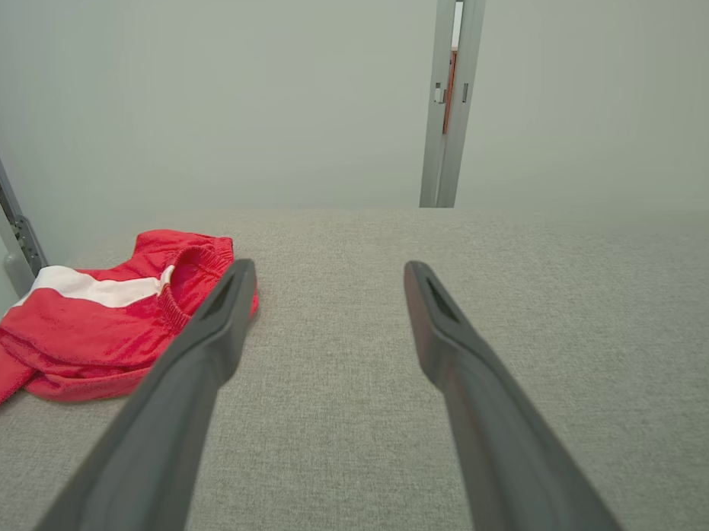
Along the viewing direction, how far away is pixel (253, 75)? Answer in inches.
Approx. 28 inches.
How far back from the lens is pixel (370, 82)? Answer in inches.
Approx. 29 inches.
If you measured straight from pixel (253, 75) to pixel (312, 47) with a ruler, what would you get? Answer in inches.
Approx. 5 inches.
What's the z-distance of pixel (312, 47) from the camera? Answer in inches.
Approx. 27 inches.
